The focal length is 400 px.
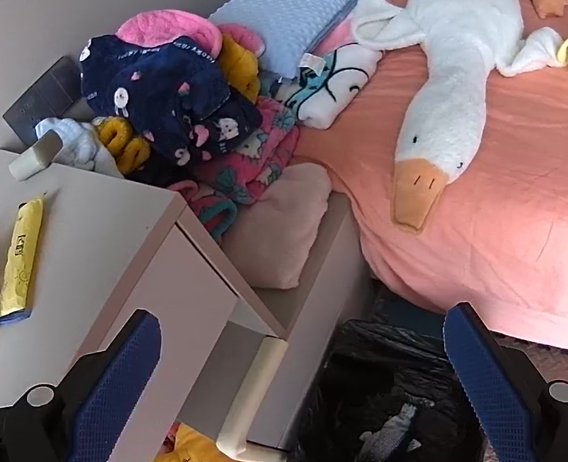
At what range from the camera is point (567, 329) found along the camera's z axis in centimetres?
67.3

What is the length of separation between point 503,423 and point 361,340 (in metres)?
0.74

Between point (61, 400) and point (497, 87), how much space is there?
828 mm

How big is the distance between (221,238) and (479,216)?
425mm

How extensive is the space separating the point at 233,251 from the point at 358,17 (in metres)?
0.58

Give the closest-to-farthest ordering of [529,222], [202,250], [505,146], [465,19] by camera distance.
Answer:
[202,250] < [529,222] < [505,146] < [465,19]

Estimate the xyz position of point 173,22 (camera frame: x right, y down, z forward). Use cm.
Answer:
(-19.9, -36.3, 61.2)

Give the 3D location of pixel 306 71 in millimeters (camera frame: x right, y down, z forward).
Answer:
(43, -311, 731)

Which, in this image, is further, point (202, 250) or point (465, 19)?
point (465, 19)

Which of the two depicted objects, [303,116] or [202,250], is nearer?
[202,250]

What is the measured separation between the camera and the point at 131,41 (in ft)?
1.93

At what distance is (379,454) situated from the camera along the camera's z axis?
748mm

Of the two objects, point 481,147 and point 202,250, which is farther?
point 481,147

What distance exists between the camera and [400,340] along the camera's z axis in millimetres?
732

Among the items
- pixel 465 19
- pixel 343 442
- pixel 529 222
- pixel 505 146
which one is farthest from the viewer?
pixel 343 442

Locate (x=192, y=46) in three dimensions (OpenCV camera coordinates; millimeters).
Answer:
(-141, -277, 544)

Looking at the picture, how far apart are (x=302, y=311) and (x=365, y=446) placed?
0.41 m

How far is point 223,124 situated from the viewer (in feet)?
1.91

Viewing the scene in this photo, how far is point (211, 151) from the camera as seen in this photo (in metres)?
0.58

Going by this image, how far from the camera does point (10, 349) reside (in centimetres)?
28.8

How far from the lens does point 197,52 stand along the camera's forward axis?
53.9 cm

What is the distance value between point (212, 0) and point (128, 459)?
1032 millimetres

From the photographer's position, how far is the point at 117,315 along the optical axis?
0.30m
